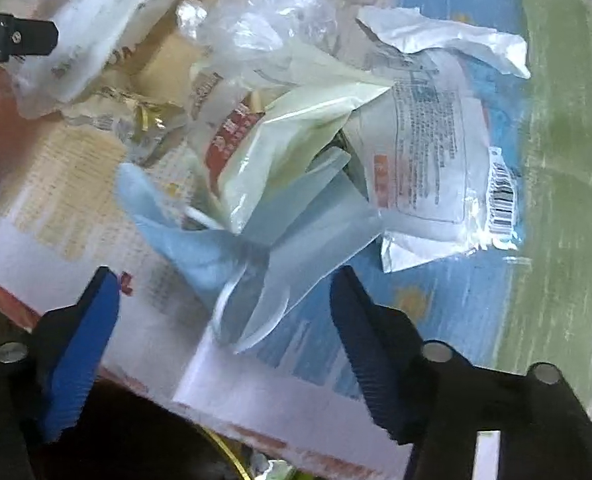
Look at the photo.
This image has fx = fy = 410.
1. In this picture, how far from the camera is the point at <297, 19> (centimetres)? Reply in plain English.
Around 21.1 centimeters.
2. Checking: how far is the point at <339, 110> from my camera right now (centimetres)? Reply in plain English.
That's 17.2 centimeters.
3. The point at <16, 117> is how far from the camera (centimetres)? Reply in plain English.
24.1 centimeters, roughly.
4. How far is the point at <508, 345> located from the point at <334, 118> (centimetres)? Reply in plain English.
I'd say 15.8 centimeters.
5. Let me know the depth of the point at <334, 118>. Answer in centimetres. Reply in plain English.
17.9 centimeters or so.
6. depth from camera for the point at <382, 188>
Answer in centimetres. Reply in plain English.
It's about 19.0 centimeters away.
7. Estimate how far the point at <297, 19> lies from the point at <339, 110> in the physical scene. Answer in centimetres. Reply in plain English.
About 8.2 centimeters.
